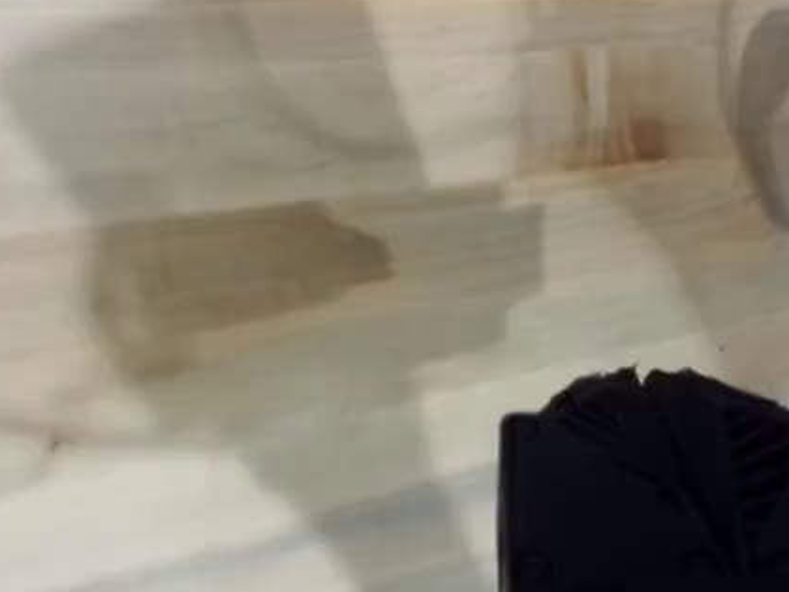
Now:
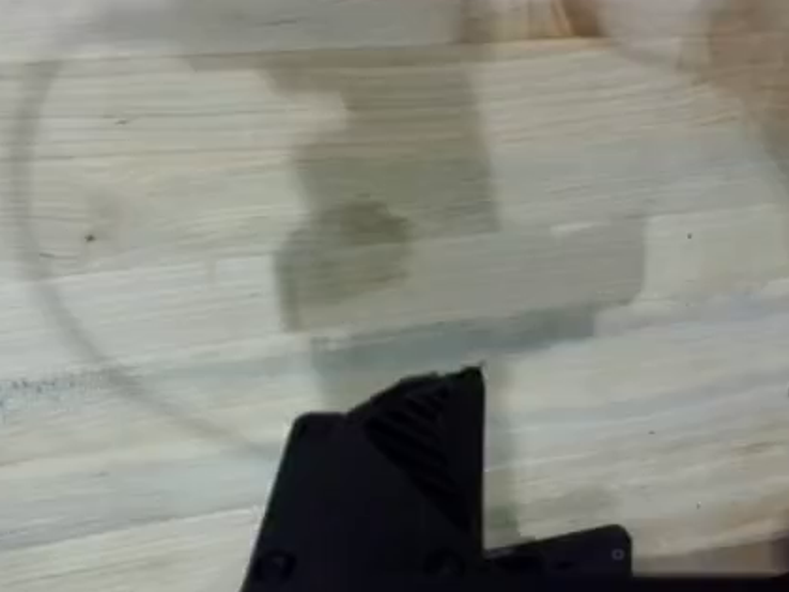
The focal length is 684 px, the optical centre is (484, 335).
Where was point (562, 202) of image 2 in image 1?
[608, 332]
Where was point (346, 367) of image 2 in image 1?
[368, 532]
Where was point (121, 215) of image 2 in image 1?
[94, 413]
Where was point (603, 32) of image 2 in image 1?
[666, 154]
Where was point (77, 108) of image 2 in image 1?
[30, 291]
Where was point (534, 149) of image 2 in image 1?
[585, 282]
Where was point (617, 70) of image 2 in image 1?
[676, 193]
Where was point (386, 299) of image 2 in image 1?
[416, 457]
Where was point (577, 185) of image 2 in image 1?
[624, 314]
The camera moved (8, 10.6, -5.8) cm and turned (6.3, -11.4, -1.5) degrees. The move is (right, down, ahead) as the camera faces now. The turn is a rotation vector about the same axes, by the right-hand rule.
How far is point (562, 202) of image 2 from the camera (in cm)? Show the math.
In image 1: (608, 332)
Lens distortion: small
Corrected for the turn = (608, 332) rotated by (-6.3, 11.4, 1.5) degrees = (756, 415)
Disparity in y = 415 - 202 = 213 px
Pixels from centre = 415 - 335 = 80 px
Depth = (focal length · move down - pixels from centre · move ahead) / disparity = (684 · 10.6 - 80 · (-5.8)) / 213 = (7250.4 - (-464)) / 213 = 7714.4 / 213 = 36.2 cm
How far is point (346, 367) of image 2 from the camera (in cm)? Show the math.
In image 1: (368, 532)
Lens distortion: small
Corrected for the turn = (368, 532) rotated by (-6.3, 11.4, 1.5) degrees = (497, 612)
Disparity in y = 612 - 367 = 245 px
Pixels from centre = 612 - 335 = 277 px
Depth = (focal length · move down - pixels from centre · move ahead) / disparity = (684 · 10.6 - 277 · (-5.8)) / 245 = (7250.4 - (-1606.6)) / 245 = 8857 / 245 = 36.2 cm
